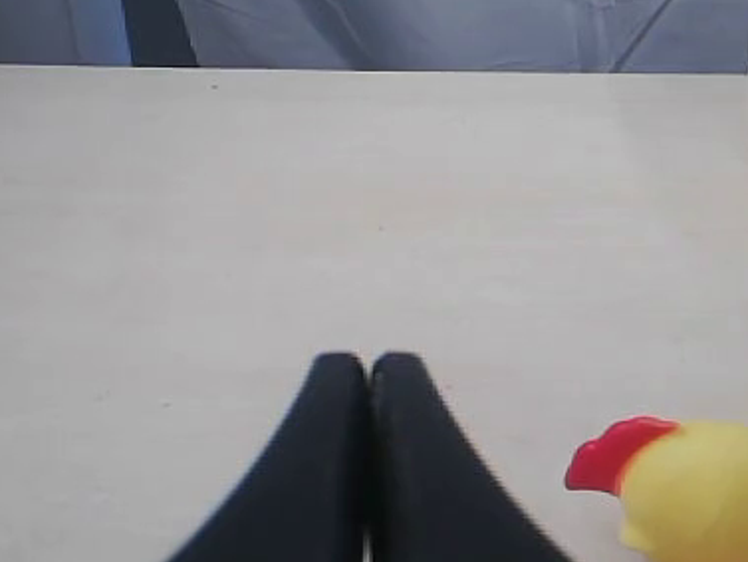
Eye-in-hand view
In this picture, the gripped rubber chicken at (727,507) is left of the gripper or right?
The gripped rubber chicken at (727,507)? right.
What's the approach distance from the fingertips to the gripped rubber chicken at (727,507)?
Estimated 138 mm.
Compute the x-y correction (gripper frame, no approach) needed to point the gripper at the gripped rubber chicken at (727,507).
You'd move 107 mm to the right and 128 mm down.
